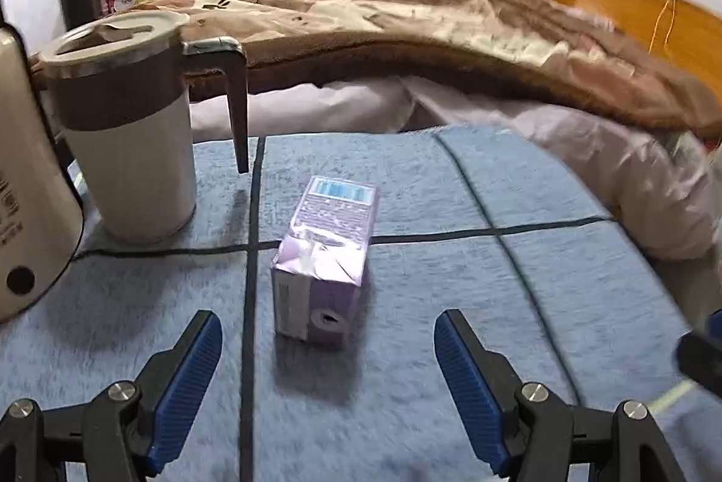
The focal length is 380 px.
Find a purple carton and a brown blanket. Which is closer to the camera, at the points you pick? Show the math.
Purple carton: at (319, 264), depth ≈ 15.1 cm
Brown blanket: at (492, 40), depth ≈ 90.7 cm
Depths: 15.1 < 90.7
Closer to the camera: purple carton
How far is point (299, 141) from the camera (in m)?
0.322
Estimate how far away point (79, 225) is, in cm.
23.6
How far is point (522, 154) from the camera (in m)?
0.326
